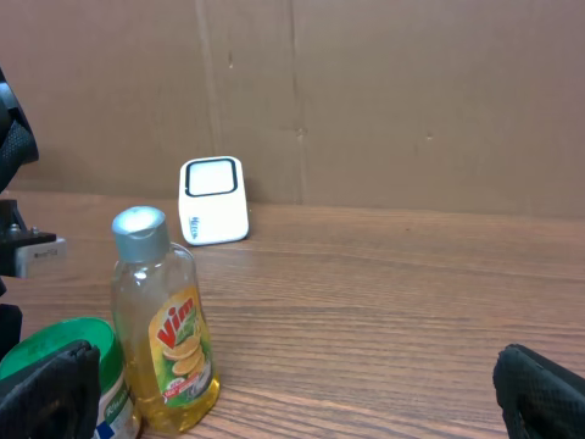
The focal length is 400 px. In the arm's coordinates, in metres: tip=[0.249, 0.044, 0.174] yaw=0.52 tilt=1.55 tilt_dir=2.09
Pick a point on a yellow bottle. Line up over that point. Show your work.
Yellow bottle: at (160, 324)
Spot straight below the gripper: below the image
Error right in the image ~ -0.097 m
Error up in the image ~ 0.124 m
Image right, in the arm's axes = (cos(yaw), sin(yaw)) = (cos(0.52), sin(0.52)) = (0.868, 0.497)
Image up, in the arm's axes = (-sin(yaw), cos(yaw)) = (-0.497, 0.868)
Move = error right * image right + error up * image up = -0.097 * (0.868, 0.497) + 0.124 * (-0.497, 0.868) = (-0.146, 0.059) m
New position = tip + move = (0.249, 0.044) + (-0.146, 0.059) = (0.103, 0.103) m
Distance to move = sqrt((-0.146)**2 + 0.059**2) = 0.157 m
Lined up already (within 0.02 m)? 0.157 >= 0.02, so no
